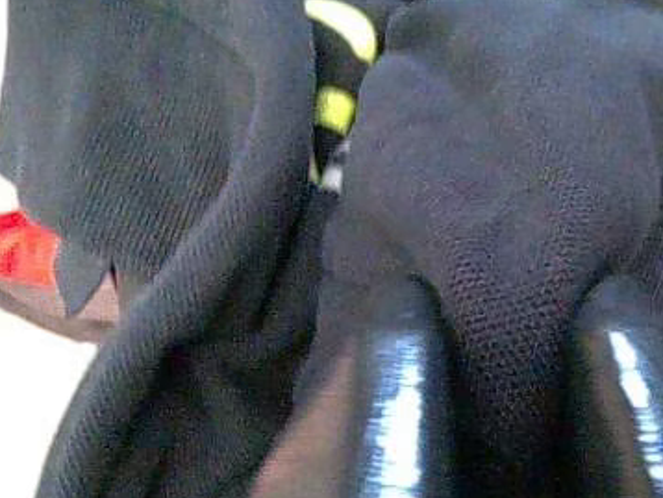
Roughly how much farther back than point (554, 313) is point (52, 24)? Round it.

About 0.11 m.

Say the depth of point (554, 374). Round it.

About 0.08 m.

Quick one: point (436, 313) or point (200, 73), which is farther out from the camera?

Point (200, 73).

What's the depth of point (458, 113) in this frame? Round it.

About 0.12 m.

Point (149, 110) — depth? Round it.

About 0.16 m.

